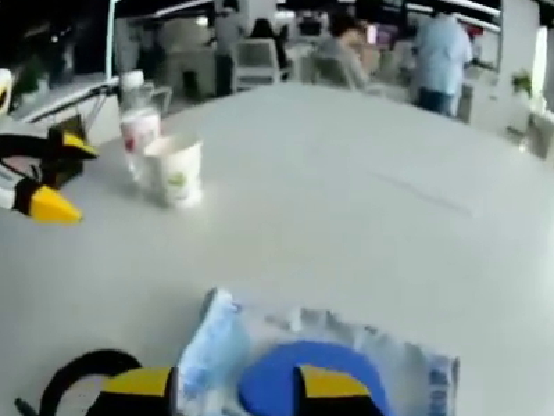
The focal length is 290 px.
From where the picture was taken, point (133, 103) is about 34.6 cm away.
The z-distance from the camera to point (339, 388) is 8.1 cm.
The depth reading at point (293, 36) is 330.7 cm.
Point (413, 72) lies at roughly 237.8 cm from the camera.
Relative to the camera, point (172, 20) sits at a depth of 360.0 cm.
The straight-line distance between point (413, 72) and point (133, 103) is 277.9 cm.
